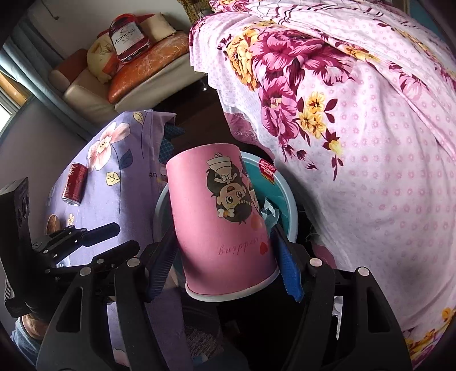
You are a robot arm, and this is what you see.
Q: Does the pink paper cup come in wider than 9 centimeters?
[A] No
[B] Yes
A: [A] No
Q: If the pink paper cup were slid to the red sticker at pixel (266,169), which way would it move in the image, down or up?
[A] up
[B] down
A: [A] up
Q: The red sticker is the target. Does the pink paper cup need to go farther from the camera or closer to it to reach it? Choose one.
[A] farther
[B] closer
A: [A] farther
